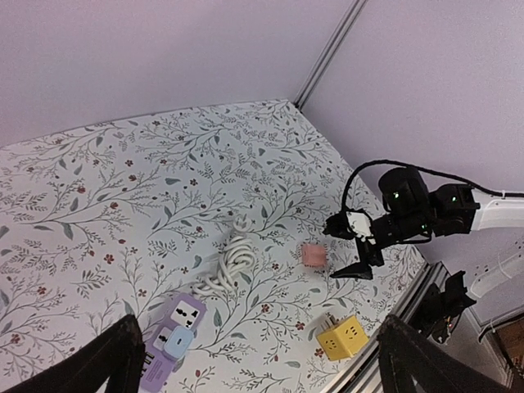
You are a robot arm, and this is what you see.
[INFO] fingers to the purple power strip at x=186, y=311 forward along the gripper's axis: 207mm
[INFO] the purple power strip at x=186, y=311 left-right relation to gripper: left
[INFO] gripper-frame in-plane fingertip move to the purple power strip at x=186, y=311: 109mm left, 232mm down
